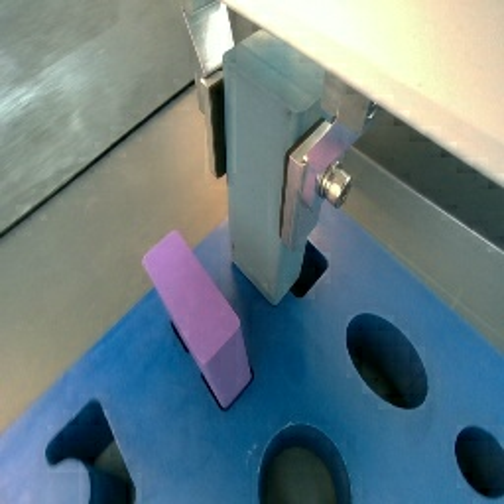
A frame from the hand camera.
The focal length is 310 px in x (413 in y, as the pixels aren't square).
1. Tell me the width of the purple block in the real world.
From the image, the width of the purple block is estimated at 0.024 m.
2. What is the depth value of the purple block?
The depth at the purple block is 0.132 m.
